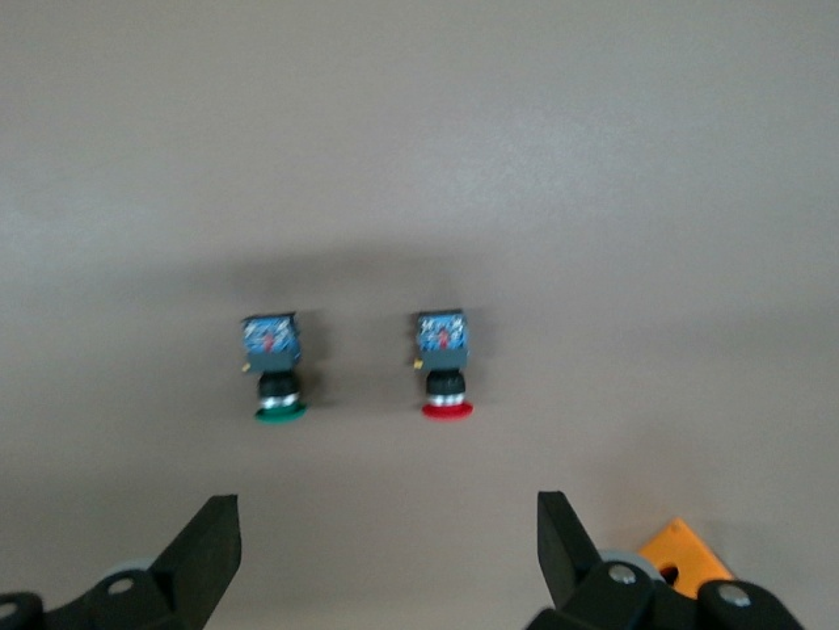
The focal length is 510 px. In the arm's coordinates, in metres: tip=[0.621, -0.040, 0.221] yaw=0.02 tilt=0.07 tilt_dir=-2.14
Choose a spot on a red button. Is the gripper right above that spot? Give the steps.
Red button: pixel (446, 366)
Where the gripper would land: (416, 343)
Error right in the picture ≈ 0.022 m
Error up in the picture ≈ -0.011 m
Picture right, in the arm's axes = (cos(yaw), sin(yaw)) = (cos(0.02), sin(0.02)) = (1.000, 0.020)
Picture up, in the arm's axes = (-sin(yaw), cos(yaw)) = (-0.020, 1.000)
Move = error right · picture right + error up · picture up = 0.022 · (1.000, 0.020) + (-0.011) · (-0.020, 1.000) = (0.022, -0.011) m
Goal = tip + move = (0.621, -0.040) + (0.022, -0.011) = (0.643, -0.051) m
Distance to move = √(0.022² + (-0.011)²) = 0.025 m
Lined up (within 0.02 m)? 0.025 ≥ 0.02, so no
